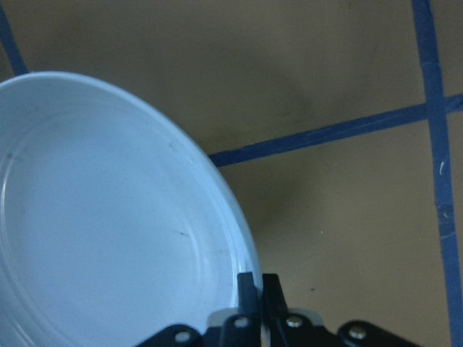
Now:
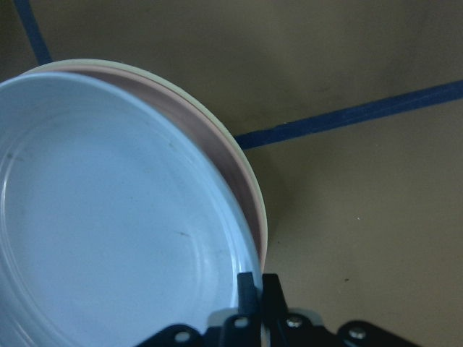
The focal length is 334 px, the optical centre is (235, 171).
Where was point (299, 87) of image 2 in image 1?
[264, 112]
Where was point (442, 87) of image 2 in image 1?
[391, 112]
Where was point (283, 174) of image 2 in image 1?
[251, 191]
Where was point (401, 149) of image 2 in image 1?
[357, 168]
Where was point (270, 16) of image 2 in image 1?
[235, 48]
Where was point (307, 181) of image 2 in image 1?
[273, 197]
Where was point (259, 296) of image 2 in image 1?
on the gripper
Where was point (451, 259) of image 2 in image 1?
[406, 268]
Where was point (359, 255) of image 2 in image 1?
[323, 265]
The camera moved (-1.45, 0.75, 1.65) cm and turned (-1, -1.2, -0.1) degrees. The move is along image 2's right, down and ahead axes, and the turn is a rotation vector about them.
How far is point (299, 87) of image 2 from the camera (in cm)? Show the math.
Same point in image 1: (264, 112)
Lens distortion: small
With the camera's turn undone = (264, 112) rotated by (1, 1.2, 0.1) degrees = (271, 106)
Disparity in x = 271 - 299 = -28 px
Pixels from centre = 271 - 235 = 36 px
Depth = (focal length · move right - pixels from centre · move ahead) / disparity = (334 · (-1.45) - 36 · 1.65) / (-28) = (-484.3 - 59.4) / (-28) = -543.7 / (-28) = 19.4 cm
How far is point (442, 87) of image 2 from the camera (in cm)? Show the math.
Same point in image 1: (391, 112)
Lens distortion: small
With the camera's turn undone = (391, 112) rotated by (1, 1.2, 0.1) degrees = (400, 106)
Disparity in x = 400 - 442 = -42 px
Pixels from centre = 400 - 235 = 165 px
Depth = (focal length · move right - pixels from centre · move ahead) / disparity = (334 · (-1.45) - 165 · 1.65) / (-42) = (-484.3 - 272.25) / (-42) = -756.55 / (-42) = 18.0 cm
